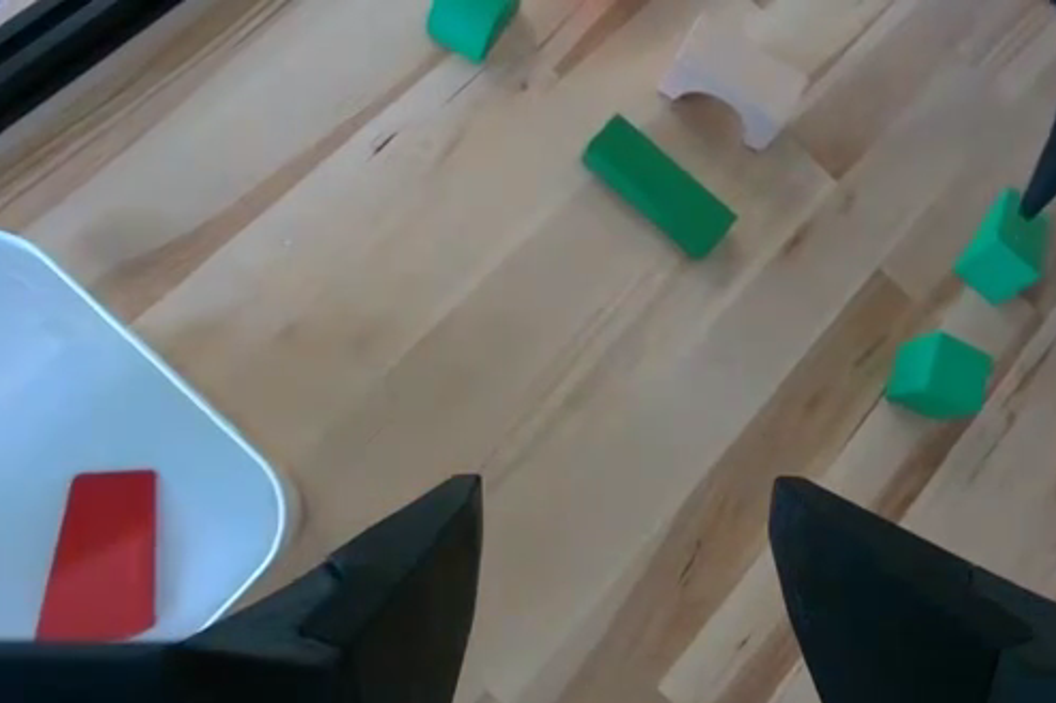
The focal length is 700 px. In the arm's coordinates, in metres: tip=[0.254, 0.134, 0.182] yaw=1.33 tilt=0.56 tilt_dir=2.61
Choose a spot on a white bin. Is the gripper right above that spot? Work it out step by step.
White bin: pixel (16, 385)
Where the gripper would land: (519, 520)
Error right in the picture ≈ -0.201 m
Error up in the picture ≈ 0.052 m
Picture right, in the arm's axes = (cos(yaw), sin(yaw)) = (cos(1.33), sin(1.33)) = (0.238, 0.971)
Picture up, in the arm's axes = (-sin(yaw), cos(yaw)) = (-0.971, 0.238)
Move = error right × picture right + error up × picture up = -0.201 × (0.238, 0.971) + 0.052 × (-0.971, 0.238) = (-0.098, -0.183) m
New position = tip + move = (0.254, 0.134) + (-0.098, -0.183) = (0.156, -0.049) m
Length of the move = √((-0.098)² + (-0.183)²) = 0.208 m
Lined up (within 0.02 m)? 0.208 ≥ 0.02, so no
